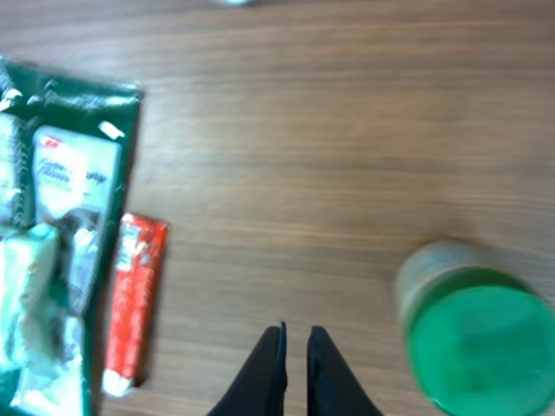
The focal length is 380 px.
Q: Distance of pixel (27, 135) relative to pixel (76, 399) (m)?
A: 0.21 m.
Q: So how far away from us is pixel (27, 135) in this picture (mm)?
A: 273 mm.
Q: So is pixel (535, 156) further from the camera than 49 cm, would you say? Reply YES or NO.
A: NO.
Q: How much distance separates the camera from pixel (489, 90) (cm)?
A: 21 cm.
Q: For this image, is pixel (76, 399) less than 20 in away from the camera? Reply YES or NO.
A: YES.
